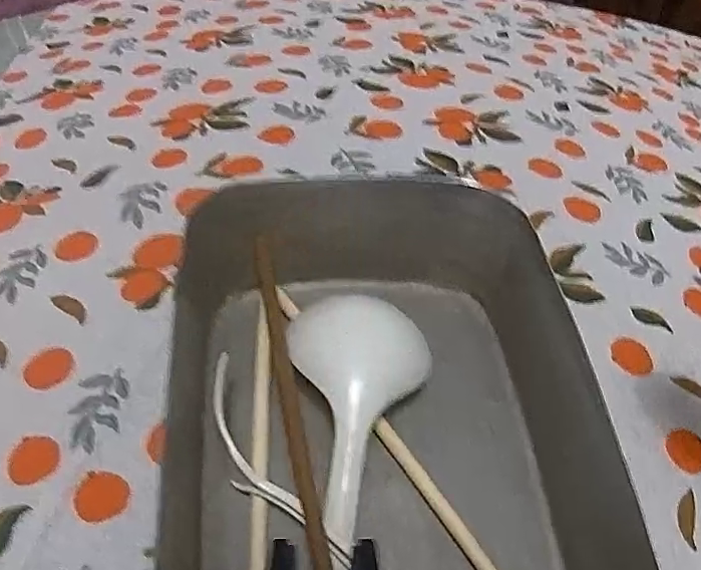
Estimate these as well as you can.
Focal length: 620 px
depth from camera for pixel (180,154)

33.7 centimeters

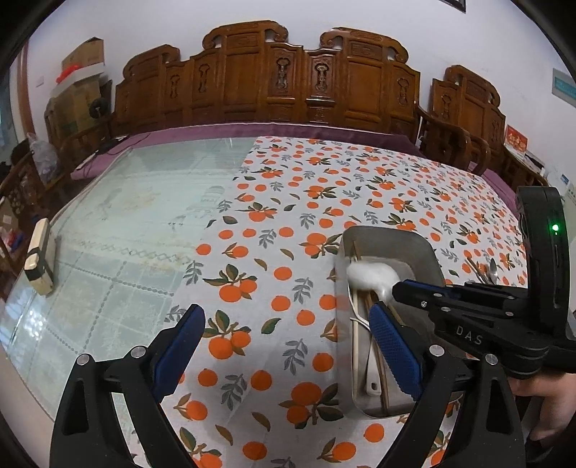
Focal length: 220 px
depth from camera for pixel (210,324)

22.2 centimeters

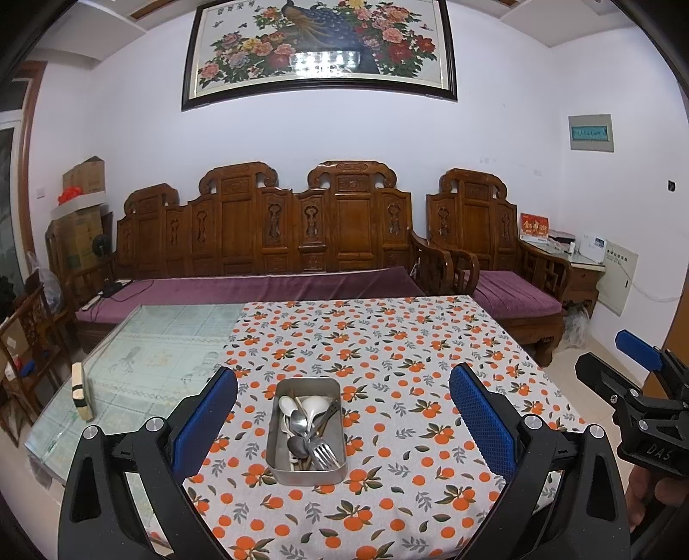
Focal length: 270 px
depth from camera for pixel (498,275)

144.9 centimeters

